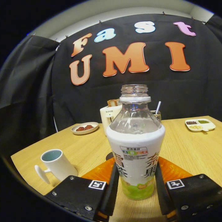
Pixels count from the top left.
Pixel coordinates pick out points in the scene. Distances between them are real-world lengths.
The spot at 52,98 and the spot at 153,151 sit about 115.9cm from each other.
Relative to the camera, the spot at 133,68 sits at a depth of 59.2cm.
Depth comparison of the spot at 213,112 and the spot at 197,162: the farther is the spot at 213,112.
